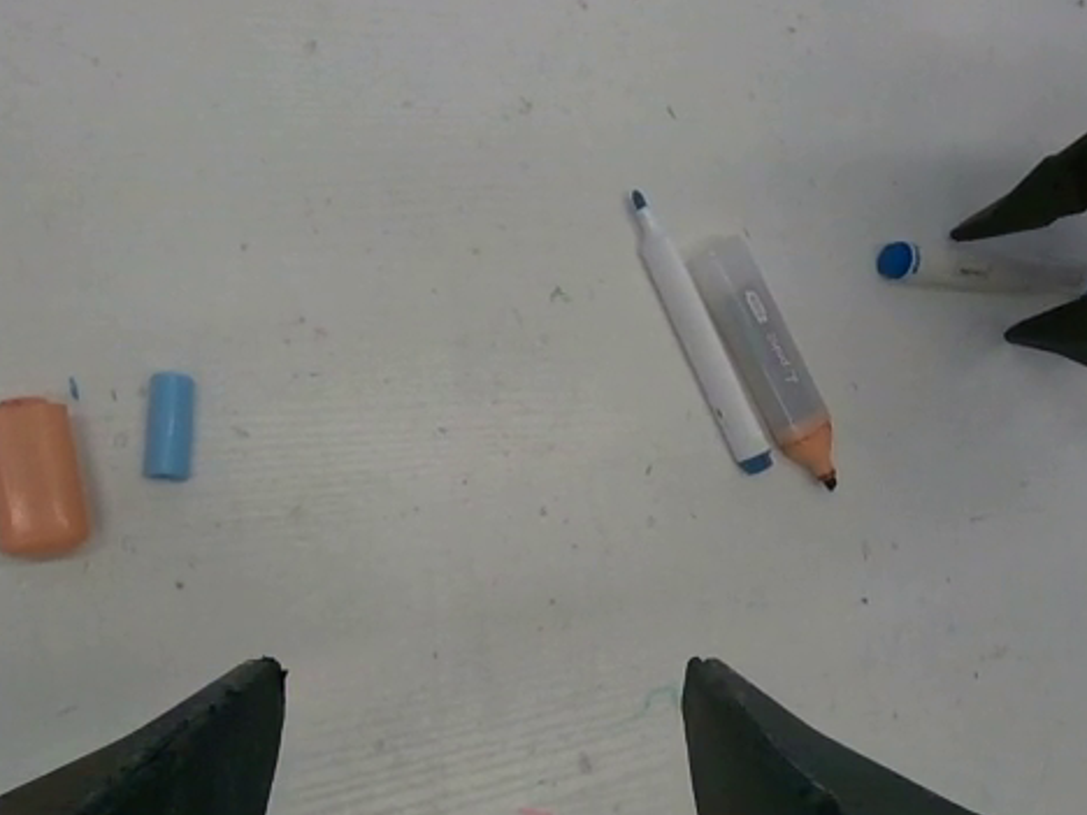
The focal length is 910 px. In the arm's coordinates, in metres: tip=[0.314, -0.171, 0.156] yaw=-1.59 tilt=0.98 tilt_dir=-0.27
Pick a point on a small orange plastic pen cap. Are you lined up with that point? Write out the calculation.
Small orange plastic pen cap: at (24, 435)
Spot straight below the gripper: (346, 640)
Gap right in the image ~ -0.089 m
Gap up in the image ~ 0.055 m
Image right, in the arm's axes = (cos(yaw), sin(yaw)) = (cos(-1.59), sin(-1.59)) = (-0.019, -1.000)
Image up, in the arm's axes = (-sin(yaw), cos(yaw)) = (1.000, -0.019)
Move = gap right * image right + gap up * image up = -0.089 * (-0.019, -1.000) + 0.055 * (1.000, -0.019) = (0.057, 0.088) m
New position = tip + move = (0.314, -0.171) + (0.057, 0.088) = (0.371, -0.083) m
Distance to move = sqrt(0.057**2 + 0.088**2) = 0.105 m
Lined up (within 0.02 m)? 0.105 >= 0.02, so no
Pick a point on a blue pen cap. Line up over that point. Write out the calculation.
Blue pen cap: at (175, 393)
Spot straight below the gripper: (346, 640)
Gap right in the image ~ -0.052 m
Gap up in the image ~ 0.072 m
Image right, in the arm's axes = (cos(yaw), sin(yaw)) = (cos(-1.59), sin(-1.59)) = (-0.019, -1.000)
Image up, in the arm's axes = (-sin(yaw), cos(yaw)) = (1.000, -0.019)
Move = gap right * image right + gap up * image up = -0.052 * (-0.019, -1.000) + 0.072 * (1.000, -0.019) = (0.073, 0.051) m
New position = tip + move = (0.314, -0.171) + (0.073, 0.051) = (0.387, -0.120) m
Distance to move = sqrt(0.073**2 + 0.051**2) = 0.089 m
Lined up before moving (within 0.02 m)? 0.089 >= 0.02, so no
